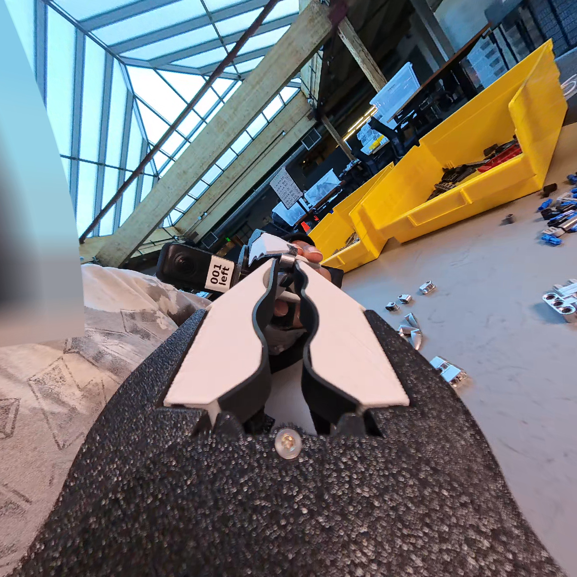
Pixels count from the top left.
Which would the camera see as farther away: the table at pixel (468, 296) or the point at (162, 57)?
The point at (162, 57)
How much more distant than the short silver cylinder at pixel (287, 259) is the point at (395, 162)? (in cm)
359.9 cm
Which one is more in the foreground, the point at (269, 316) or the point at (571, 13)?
The point at (269, 316)
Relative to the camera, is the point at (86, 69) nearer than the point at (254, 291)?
No
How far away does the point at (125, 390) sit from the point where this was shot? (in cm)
6.6 cm
